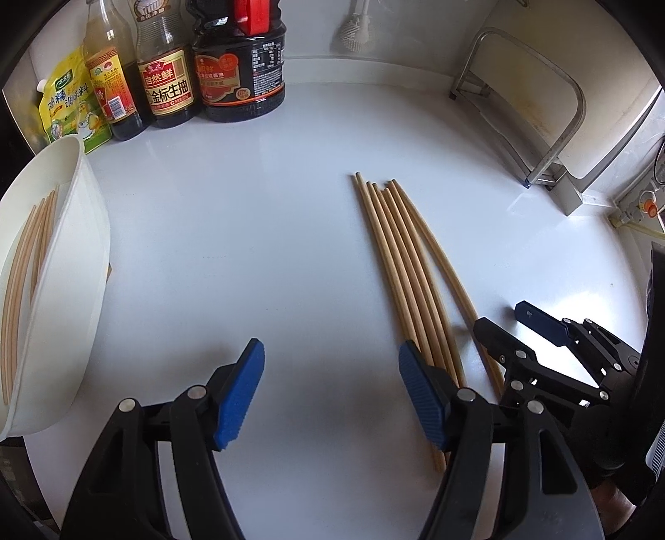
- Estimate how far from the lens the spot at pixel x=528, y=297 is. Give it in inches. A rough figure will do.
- 7 in
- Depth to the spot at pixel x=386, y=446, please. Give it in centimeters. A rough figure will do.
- 13 cm
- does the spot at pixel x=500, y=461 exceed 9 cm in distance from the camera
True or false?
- True
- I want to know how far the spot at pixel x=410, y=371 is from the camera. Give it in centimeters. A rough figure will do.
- 10 cm
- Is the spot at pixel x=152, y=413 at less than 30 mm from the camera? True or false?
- False
